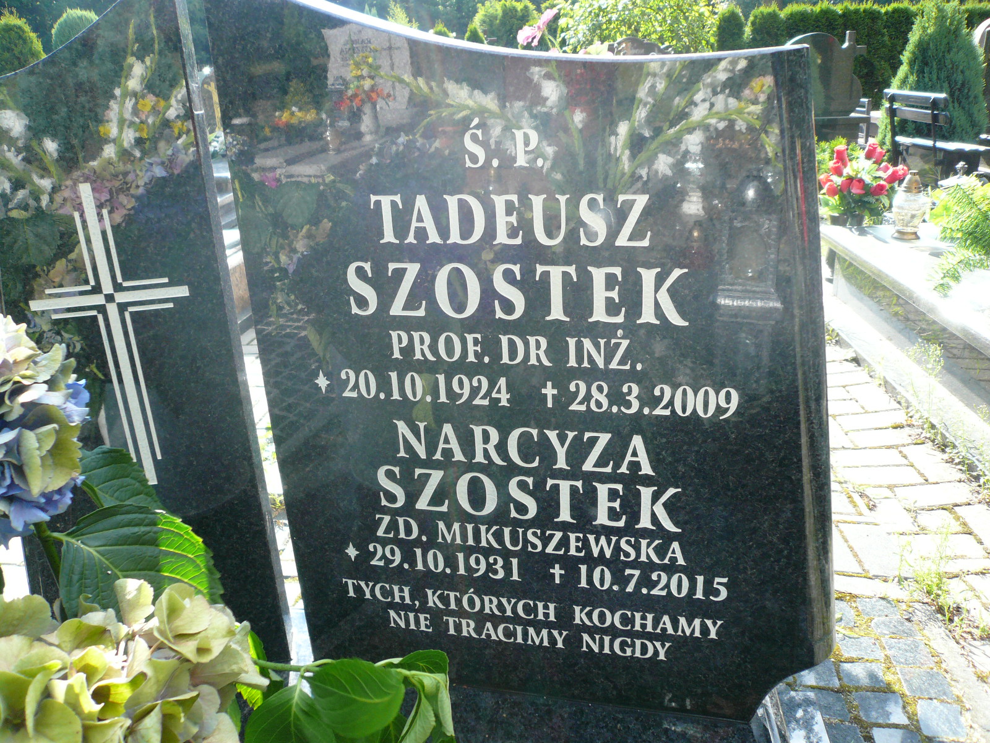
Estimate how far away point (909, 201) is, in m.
2.984
